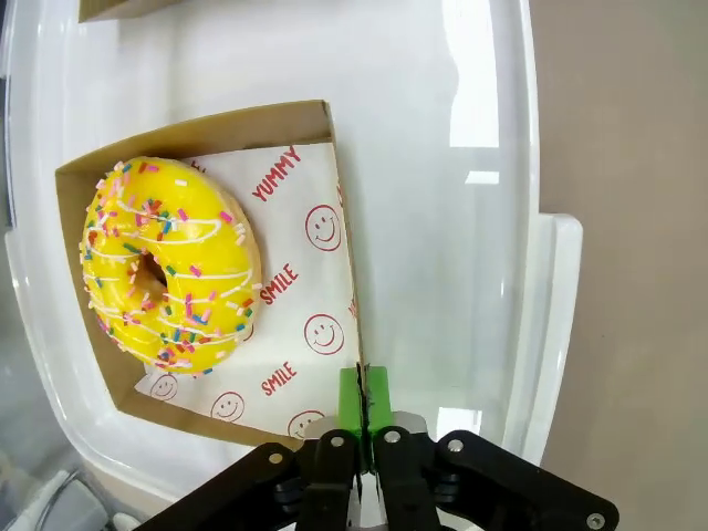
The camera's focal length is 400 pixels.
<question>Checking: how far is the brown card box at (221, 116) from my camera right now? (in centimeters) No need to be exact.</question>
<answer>13 cm</answer>
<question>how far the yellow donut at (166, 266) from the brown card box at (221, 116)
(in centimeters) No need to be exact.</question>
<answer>6 cm</answer>
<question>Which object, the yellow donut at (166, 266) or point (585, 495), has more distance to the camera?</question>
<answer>the yellow donut at (166, 266)</answer>
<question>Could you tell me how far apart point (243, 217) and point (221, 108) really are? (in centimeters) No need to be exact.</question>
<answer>5 cm</answer>
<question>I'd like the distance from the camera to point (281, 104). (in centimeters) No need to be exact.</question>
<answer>12 cm</answer>
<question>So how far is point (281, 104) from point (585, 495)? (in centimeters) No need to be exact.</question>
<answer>14 cm</answer>
